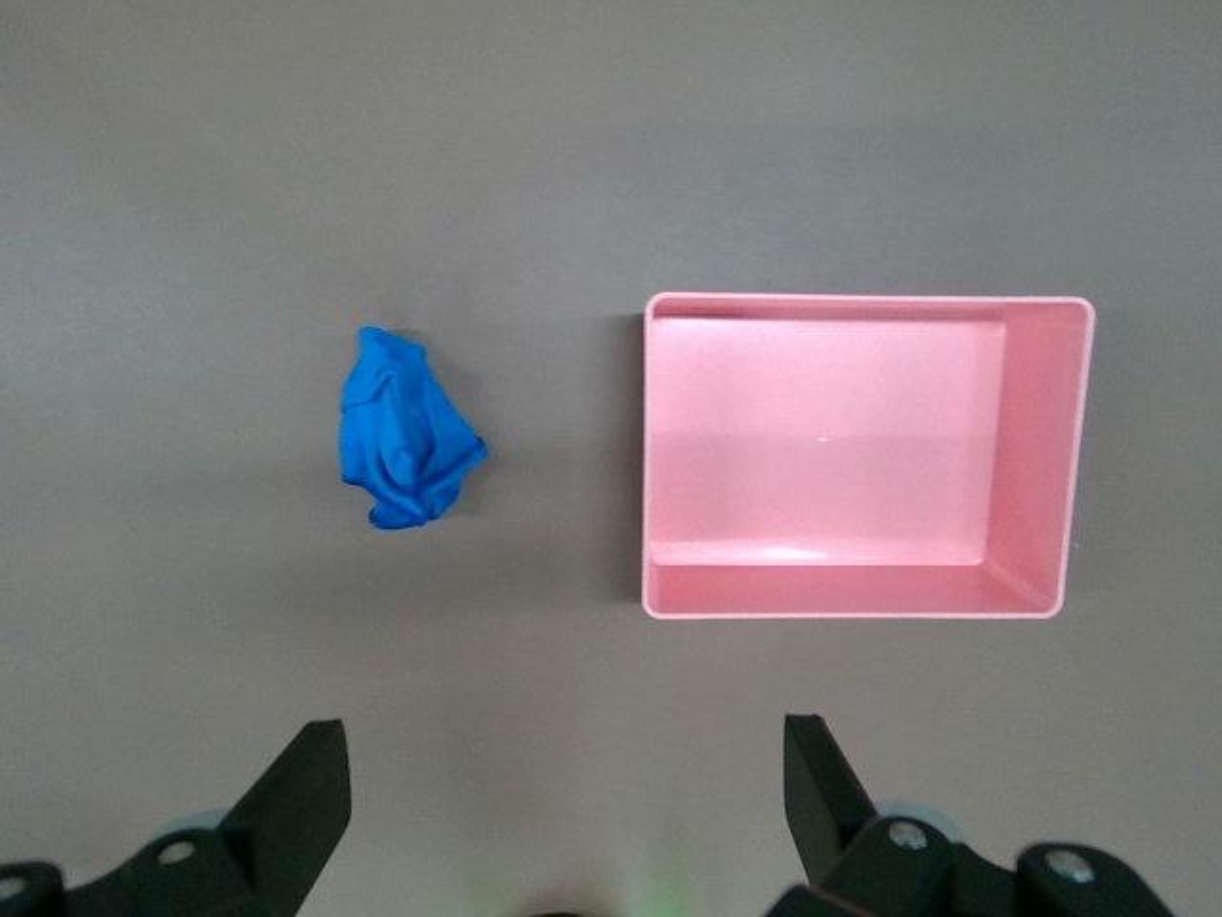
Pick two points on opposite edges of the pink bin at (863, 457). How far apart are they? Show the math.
Actual size ~ 32.5 cm
Edges: (646, 455), (1076, 460)
Size in pixels = sqrt((1076 - 646)**2 + (460 - 455)**2) = 430 px
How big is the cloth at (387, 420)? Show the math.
Actual size ~ 13.3 cm
Edges: (354, 367), (445, 511)
Size in pixels = sqrt((445 - 354)**2 + (511 - 367)**2) = 170 px
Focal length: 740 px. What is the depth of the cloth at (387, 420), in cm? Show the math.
Distance = focal length * actual size / size in pixels = 740 * 13.3 / 170 = 57.9 cm
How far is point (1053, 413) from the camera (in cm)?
55.5
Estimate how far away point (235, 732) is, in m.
0.669
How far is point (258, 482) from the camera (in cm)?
63.1
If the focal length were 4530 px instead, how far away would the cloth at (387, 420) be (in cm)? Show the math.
Distance = focal length * actual size / size in pixels = 4530 * 13.3 / 170 = 354.4 cm
